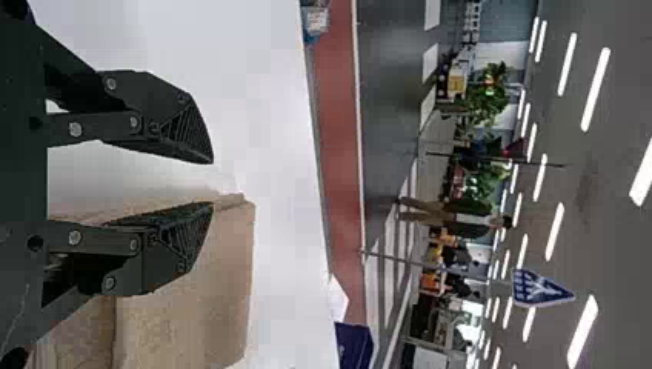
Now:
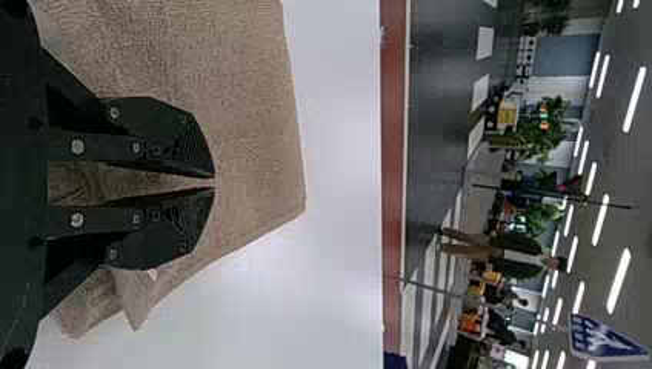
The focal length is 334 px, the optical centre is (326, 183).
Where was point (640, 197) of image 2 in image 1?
[571, 156]
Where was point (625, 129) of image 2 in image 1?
[559, 93]
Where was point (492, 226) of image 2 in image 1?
[447, 190]
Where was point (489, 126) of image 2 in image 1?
[440, 95]
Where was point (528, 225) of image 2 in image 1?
[479, 186]
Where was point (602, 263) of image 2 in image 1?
[541, 217]
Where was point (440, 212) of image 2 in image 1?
[397, 183]
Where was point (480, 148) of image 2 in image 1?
[433, 116]
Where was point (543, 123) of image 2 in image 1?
[489, 90]
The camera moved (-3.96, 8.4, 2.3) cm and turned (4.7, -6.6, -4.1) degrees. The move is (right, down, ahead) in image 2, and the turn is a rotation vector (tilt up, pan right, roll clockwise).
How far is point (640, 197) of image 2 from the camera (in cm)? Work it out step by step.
Same point in image 1: (571, 156)
Lens distortion: small
Without the rotation = (571, 156) rotated by (-4.7, 6.6, 4.1) degrees = (636, 203)
Disparity in y = 203 - 197 = 6 px, too small to triangulate
Depth by eye ≈ 532.3 cm
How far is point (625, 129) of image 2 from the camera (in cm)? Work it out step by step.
Same point in image 1: (559, 93)
Lens distortion: small
Without the rotation = (559, 93) rotated by (-4.7, 6.6, 4.1) degrees = (622, 134)
Disparity in y = 134 - 129 = 5 px, too small to triangulate
Depth by eye ≈ 668.0 cm
